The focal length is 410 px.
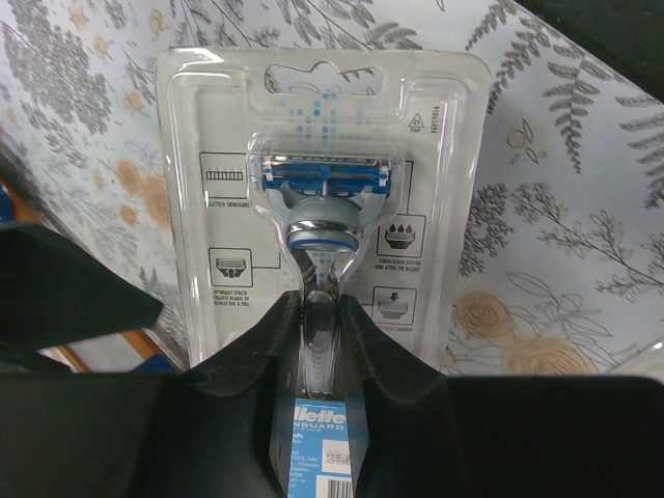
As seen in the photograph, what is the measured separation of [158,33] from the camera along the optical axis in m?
0.26

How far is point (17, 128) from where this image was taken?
0.41 metres

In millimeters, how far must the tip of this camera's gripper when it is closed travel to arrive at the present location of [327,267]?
18

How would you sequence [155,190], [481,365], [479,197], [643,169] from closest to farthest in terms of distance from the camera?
[643,169] → [479,197] → [481,365] → [155,190]

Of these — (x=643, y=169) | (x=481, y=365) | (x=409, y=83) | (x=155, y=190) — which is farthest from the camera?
(x=155, y=190)

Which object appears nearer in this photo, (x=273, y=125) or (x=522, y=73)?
(x=273, y=125)

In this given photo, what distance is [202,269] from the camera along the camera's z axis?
0.15 m

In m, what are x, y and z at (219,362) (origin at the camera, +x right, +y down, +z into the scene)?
(-0.021, 0.022, 0.083)

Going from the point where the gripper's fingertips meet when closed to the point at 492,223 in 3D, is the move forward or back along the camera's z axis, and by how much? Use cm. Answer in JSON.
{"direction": "forward", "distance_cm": 4.1}

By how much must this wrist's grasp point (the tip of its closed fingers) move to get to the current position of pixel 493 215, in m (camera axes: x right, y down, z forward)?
(0.080, -0.035, 0.040)

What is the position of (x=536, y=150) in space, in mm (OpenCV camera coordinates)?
(90, -43, 170)

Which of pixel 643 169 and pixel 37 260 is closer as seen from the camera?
pixel 643 169

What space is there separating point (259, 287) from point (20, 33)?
0.37 metres

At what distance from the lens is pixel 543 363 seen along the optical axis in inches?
7.94

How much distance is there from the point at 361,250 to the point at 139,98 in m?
0.24

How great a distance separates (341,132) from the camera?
0.421 ft

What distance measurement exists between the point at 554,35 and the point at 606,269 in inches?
3.82

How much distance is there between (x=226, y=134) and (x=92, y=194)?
12.28 inches

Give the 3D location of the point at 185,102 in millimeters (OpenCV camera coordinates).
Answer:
(-43, -47, 126)

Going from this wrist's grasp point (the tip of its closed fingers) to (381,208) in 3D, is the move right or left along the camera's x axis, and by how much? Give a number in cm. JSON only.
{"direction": "right", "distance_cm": 2.0}

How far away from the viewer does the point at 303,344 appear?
0.14 metres

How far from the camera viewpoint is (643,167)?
15.2cm

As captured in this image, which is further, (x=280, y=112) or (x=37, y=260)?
(x=37, y=260)

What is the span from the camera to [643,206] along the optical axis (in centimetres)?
15.7

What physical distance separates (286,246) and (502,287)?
12.1 centimetres

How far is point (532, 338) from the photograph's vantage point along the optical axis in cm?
20.0

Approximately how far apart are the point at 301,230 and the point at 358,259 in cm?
2.5
